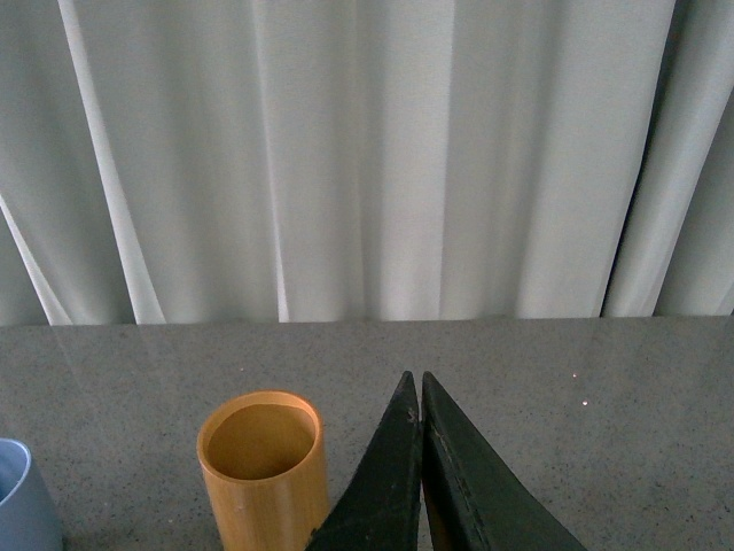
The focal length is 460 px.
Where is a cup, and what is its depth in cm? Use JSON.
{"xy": [260, 442], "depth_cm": 34.0}
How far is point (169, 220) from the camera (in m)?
0.556
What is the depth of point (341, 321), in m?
0.632
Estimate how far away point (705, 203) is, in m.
0.561
